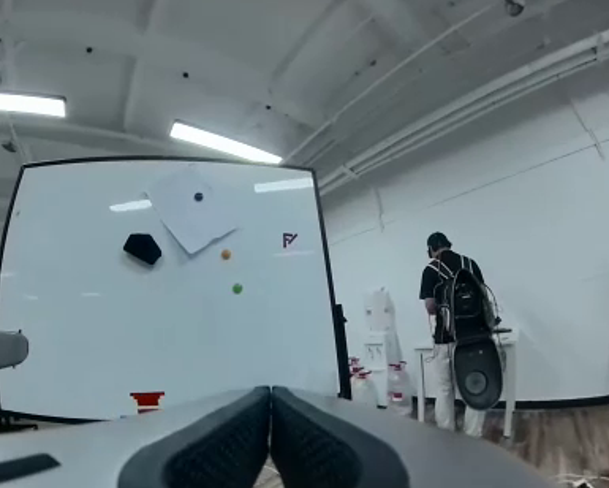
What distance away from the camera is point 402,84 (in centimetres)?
257.2

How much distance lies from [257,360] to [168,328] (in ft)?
0.983

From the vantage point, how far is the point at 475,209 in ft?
7.862

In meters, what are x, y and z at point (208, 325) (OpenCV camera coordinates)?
(-0.298, 0.253, 0.675)

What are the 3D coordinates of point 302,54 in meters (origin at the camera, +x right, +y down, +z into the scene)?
(0.041, -2.196, 2.436)

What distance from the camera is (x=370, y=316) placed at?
117.79 inches

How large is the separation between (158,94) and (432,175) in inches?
138.64

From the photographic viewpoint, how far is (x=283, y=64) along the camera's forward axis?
99.21 inches

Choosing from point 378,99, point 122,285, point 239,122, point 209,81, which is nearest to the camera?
point 122,285

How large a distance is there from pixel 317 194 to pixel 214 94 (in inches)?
104.87

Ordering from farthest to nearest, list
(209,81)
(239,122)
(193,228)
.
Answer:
1. (239,122)
2. (209,81)
3. (193,228)

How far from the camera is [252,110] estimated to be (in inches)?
120.53

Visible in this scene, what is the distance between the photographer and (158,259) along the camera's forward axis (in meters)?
0.672

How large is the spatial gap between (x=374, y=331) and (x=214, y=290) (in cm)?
244.5

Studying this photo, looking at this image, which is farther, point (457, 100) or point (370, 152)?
point (370, 152)

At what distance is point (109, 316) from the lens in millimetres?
557

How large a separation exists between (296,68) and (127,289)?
305.1cm

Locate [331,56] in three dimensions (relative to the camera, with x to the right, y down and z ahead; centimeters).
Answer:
(37.3, -222.3, 250.6)

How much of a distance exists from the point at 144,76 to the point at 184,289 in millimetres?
2949

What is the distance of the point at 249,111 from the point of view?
10.080 ft

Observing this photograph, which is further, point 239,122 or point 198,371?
point 239,122

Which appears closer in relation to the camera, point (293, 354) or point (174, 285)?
point (174, 285)

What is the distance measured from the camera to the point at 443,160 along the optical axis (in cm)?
273.1
